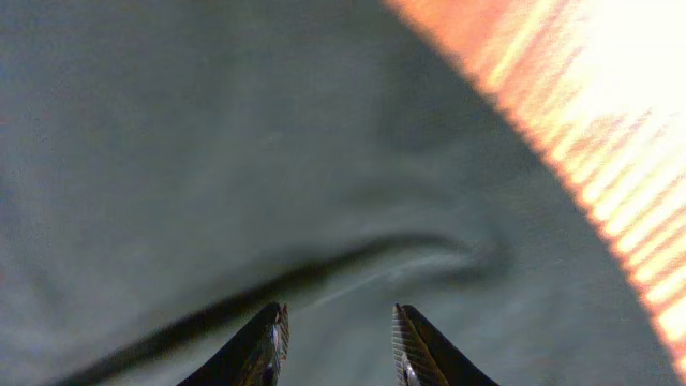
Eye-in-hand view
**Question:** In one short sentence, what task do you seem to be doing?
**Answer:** I seem to be handling or folding a piece of cloth.

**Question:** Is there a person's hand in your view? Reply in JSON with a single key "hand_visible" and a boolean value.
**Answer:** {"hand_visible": false}

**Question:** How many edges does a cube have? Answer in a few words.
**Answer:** Twelve edges

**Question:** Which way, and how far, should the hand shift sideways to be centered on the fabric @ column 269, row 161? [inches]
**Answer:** 1.2 in left

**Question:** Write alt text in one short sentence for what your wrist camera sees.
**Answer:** Two dark gripper fingertips point at a creased dark grey cloth beside a brightly lit, striped orange surface.

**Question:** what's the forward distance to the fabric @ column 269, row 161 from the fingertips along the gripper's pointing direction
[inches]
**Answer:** 2.5 in

